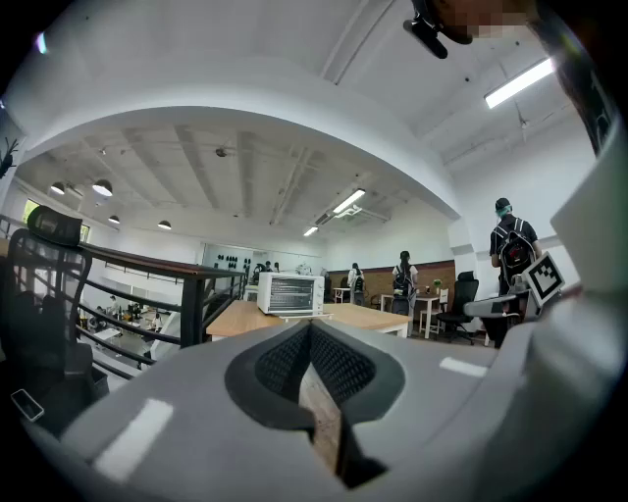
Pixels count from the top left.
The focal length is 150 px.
Of pixel (421, 225) and pixel (218, 281), is the latter farther from the camera? Format: JSON
=> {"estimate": true}
Where along the depth axis is pixel (381, 121), counting from the camera, in metres? Format: JSON
=> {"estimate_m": 1.47}
Please report the distance between the lens and pixel (302, 307). Give it in metres. Format: JSON
=> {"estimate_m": 1.00}
Checking: how far is pixel (308, 245) from pixel (381, 121), in metres? Format: JSON
=> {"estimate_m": 5.20}
What distance is pixel (308, 245) from the camera at, in metres? Format: JSON
=> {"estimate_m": 6.33}
